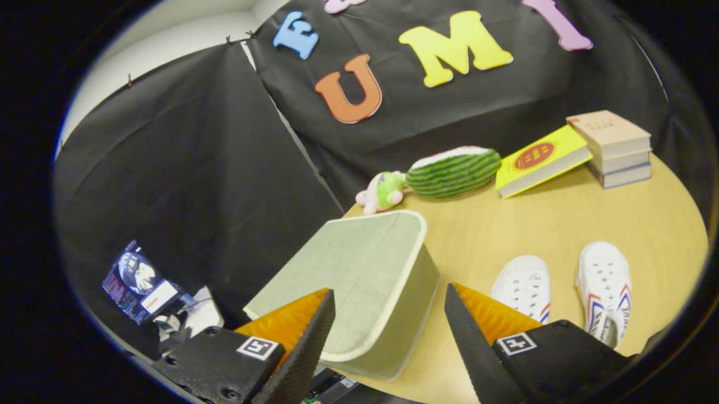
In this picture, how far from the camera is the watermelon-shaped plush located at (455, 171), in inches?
It's about 22.0 inches away.
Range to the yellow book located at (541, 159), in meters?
Estimated at 0.407 meters.
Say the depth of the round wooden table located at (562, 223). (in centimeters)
30.5 centimeters.
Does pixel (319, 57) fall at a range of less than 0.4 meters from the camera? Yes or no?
No.
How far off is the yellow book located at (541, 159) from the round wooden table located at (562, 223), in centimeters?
I'd say 20.6 centimeters.
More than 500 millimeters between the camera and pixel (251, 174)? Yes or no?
Yes.
